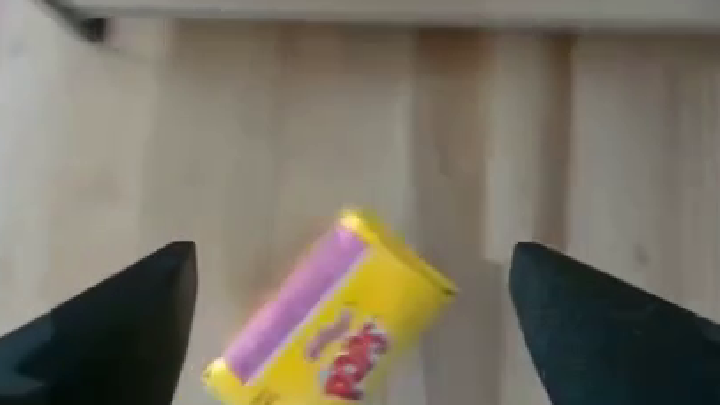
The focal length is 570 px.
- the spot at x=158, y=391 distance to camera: 9 cm
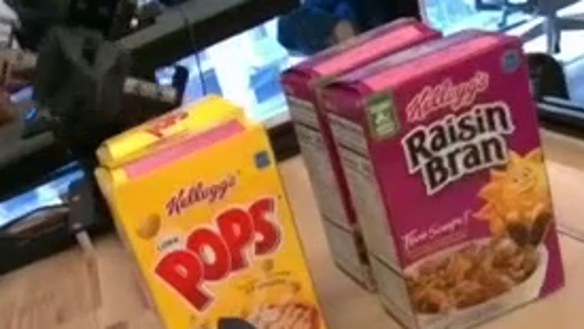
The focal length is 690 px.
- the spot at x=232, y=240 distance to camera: 31 cm
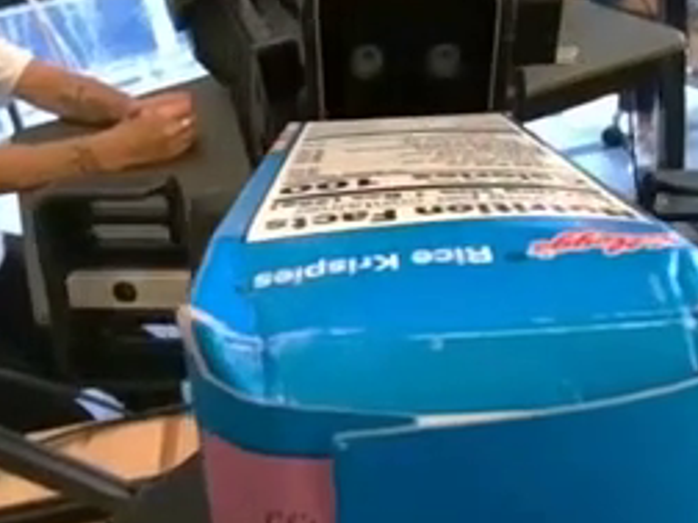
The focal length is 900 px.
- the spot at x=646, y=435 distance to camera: 7 cm
